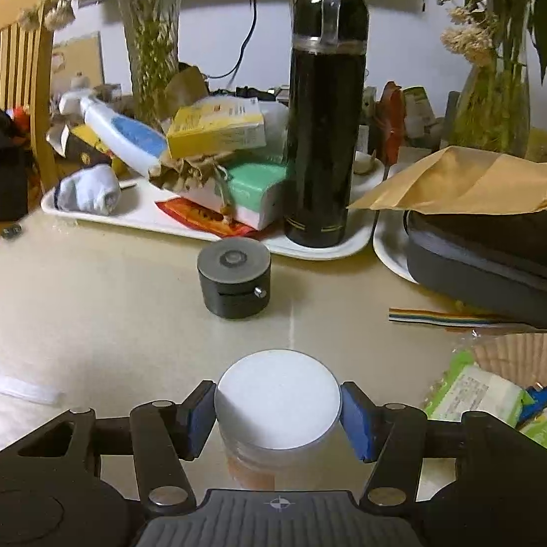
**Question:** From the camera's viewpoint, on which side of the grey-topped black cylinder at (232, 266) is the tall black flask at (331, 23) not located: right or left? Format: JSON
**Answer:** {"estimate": "left"}

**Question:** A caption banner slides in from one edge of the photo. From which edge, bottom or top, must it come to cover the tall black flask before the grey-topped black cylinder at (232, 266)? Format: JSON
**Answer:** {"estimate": "top"}

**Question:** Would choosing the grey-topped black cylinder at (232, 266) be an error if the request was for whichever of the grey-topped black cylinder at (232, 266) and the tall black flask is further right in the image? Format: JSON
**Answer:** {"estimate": "yes"}

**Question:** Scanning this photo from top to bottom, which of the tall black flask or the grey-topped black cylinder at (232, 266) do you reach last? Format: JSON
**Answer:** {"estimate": "the grey-topped black cylinder"}

